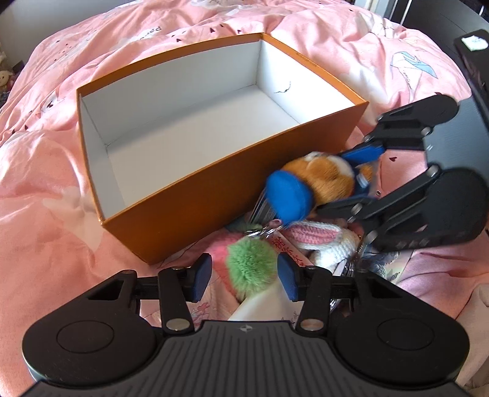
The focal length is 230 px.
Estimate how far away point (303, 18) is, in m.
0.377
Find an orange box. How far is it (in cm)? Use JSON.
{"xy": [185, 131], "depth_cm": 32.3}
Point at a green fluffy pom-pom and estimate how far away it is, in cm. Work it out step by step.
Pixel: (252, 259)
Endpoints: (241, 239), (264, 289)
Size in the image = √((264 − 241)² + (289 − 239)²) = 55 px
Physical size ≈ 4.9 cm
Depth = focal length × physical size / size in the image = 230 × 4.9 / 55 = 20.5 cm
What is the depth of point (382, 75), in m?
0.311
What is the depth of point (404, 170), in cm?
25.9
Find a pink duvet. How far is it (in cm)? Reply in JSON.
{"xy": [56, 251], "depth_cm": 17.4}
